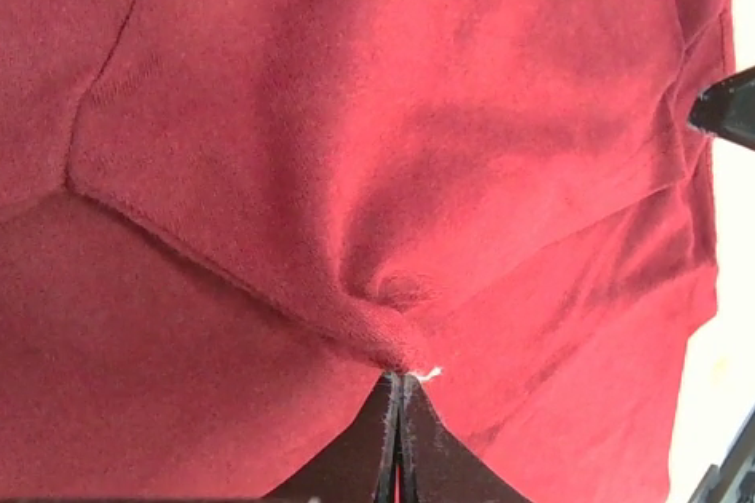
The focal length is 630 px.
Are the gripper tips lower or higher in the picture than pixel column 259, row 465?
higher
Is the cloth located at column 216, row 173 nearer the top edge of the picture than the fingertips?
yes
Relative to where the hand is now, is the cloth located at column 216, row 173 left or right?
left
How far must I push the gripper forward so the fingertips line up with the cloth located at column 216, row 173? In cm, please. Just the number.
2.0
